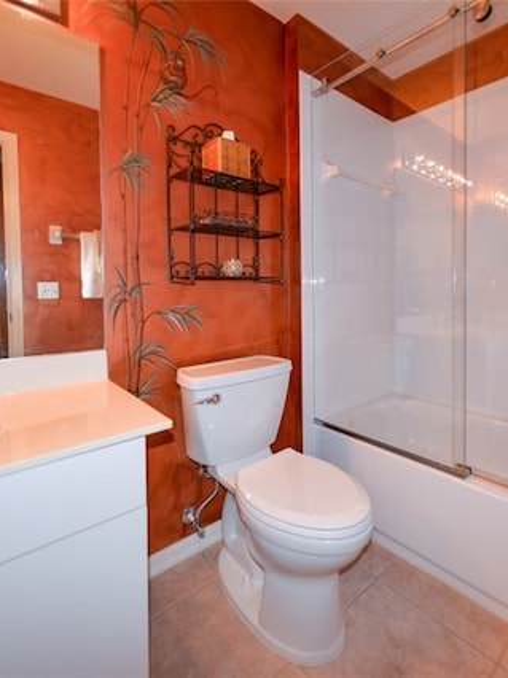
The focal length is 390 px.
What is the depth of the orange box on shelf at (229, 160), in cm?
149.2
